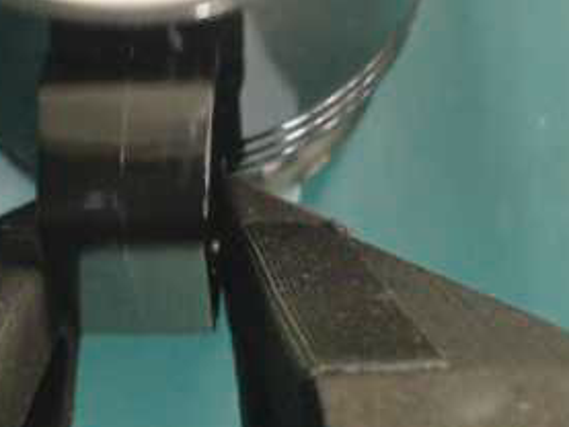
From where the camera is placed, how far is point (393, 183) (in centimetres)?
19.7

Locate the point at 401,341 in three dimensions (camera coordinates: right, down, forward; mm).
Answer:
(8, 9, 93)

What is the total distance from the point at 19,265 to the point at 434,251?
90 mm

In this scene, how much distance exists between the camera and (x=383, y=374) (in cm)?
8.5

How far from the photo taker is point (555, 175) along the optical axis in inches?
7.79

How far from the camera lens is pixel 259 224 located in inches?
5.14

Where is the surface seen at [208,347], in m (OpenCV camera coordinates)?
(-0.011, 0.020, 0.190)

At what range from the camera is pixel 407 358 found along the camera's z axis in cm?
8.9

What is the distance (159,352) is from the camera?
7.49 inches

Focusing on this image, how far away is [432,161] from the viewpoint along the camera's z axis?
19.8 centimetres

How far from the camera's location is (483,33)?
203 millimetres

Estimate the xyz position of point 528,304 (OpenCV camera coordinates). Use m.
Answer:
(0.035, 0.013, 0.193)

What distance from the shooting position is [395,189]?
0.644 feet
